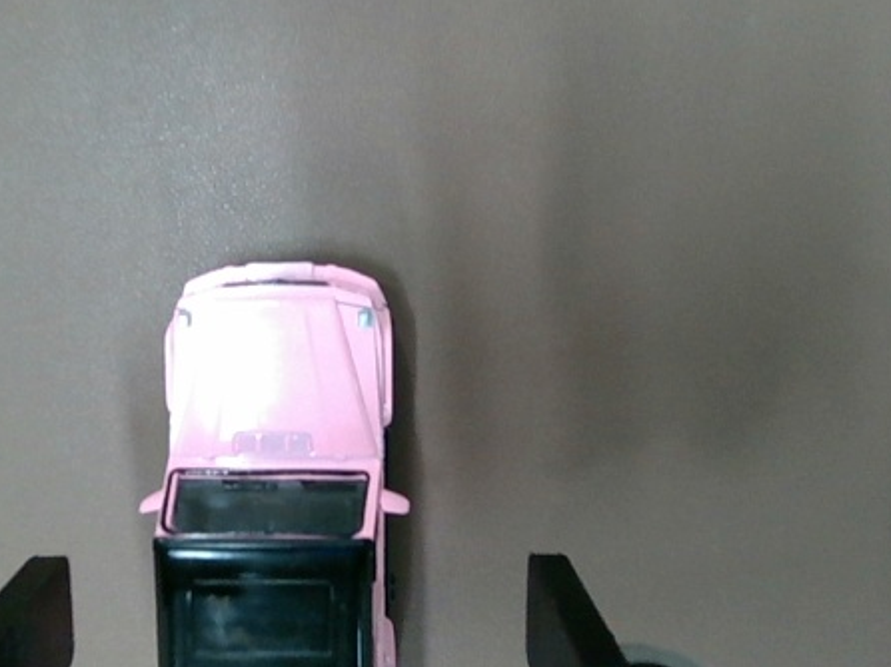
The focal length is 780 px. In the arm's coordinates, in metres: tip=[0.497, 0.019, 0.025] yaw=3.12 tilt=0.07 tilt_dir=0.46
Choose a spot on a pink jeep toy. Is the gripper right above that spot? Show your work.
Pink jeep toy: at (278, 450)
Where the gripper would land: (301, 568)
Error right in the image: about -0.005 m
Error up in the image: about 0.025 m
Image right, in the arm's axes = (cos(yaw), sin(yaw)) = (cos(3.12), sin(3.12)) = (-1.000, 0.022)
Image up, in the arm's axes = (-sin(yaw), cos(yaw)) = (-0.022, -1.000)
Move = error right * image right + error up * image up = -0.005 * (-1.000, 0.022) + 0.025 * (-0.022, -1.000) = (0.004, -0.025) m
Goal = tip + move = (0.497, 0.019) + (0.004, -0.025) = (0.501, -0.006) m
Distance to move = sqrt(0.004^2 + (-0.025)^2) = 0.025 m
Lined up (within 0.02 m)? 0.025 >= 0.02, so no
